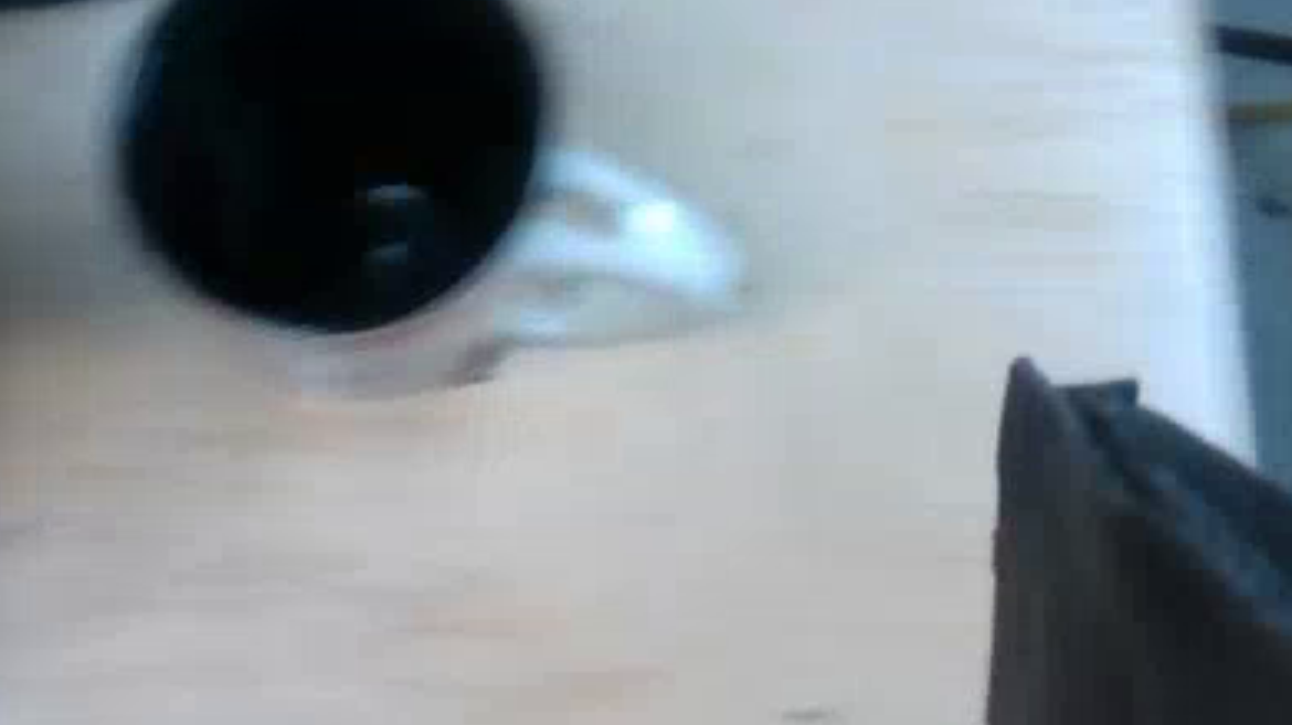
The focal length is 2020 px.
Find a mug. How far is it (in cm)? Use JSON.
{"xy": [342, 170], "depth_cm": 46.4}
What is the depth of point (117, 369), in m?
0.463
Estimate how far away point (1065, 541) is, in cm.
10.0
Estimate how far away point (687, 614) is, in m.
0.437
